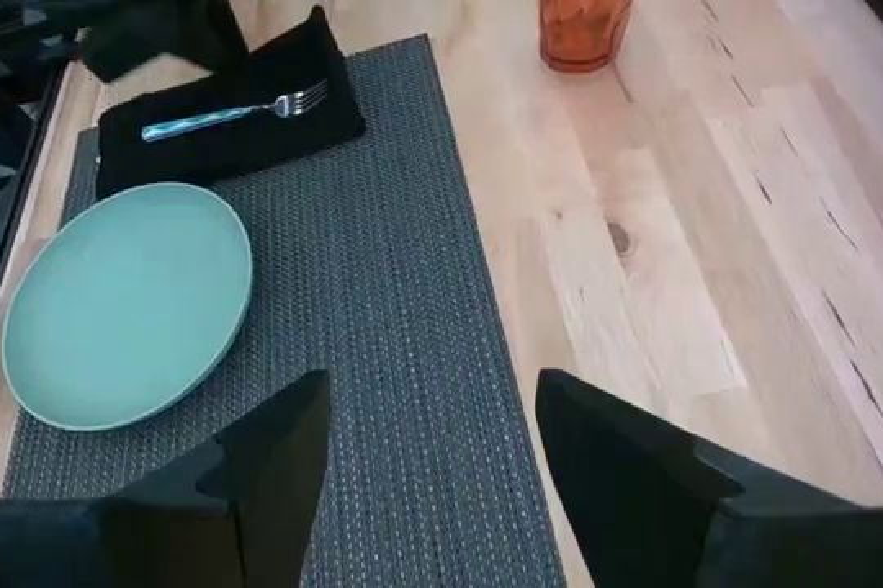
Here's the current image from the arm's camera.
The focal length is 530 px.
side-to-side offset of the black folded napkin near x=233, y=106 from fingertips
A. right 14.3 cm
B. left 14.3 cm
B
